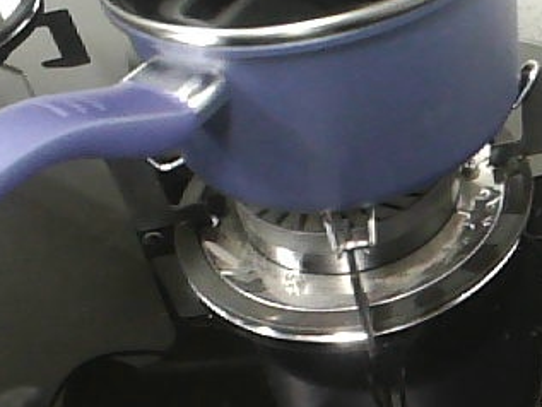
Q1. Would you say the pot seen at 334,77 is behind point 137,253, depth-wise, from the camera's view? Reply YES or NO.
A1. NO.

